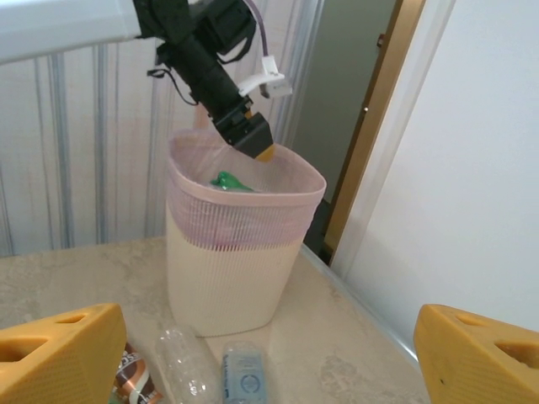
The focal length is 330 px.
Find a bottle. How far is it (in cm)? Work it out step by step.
Pixel: (244, 380)
Edge pixels: (223, 373), (264, 372)
Size in pixels = sqrt((264 - 223)^2 + (373 - 372)^2) = 41 px
Real size ≈ 5.9 cm
Depth = focal length * real size / size in pixels = 330 * 5.9 / 41 = 47.5 cm
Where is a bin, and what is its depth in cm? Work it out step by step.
Pixel: (234, 241)
Edge pixels: (167, 232), (303, 237)
Size in pixels = sqrt((303 - 167)^2 + (237 - 232)^2) = 136 px
Real size ≈ 22.0 cm
Depth = focal length * real size / size in pixels = 330 * 22.0 / 136 = 53.4 cm
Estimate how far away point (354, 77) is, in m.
2.60
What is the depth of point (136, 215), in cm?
84.3
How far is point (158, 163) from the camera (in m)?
0.81
